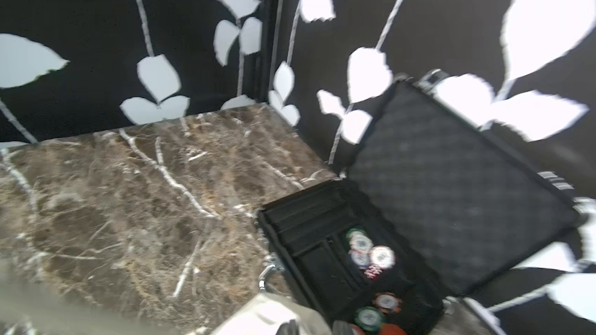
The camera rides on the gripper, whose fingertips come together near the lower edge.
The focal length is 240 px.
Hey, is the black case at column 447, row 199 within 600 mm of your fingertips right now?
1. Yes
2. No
1.
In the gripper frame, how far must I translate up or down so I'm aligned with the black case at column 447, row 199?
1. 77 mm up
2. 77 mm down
2.
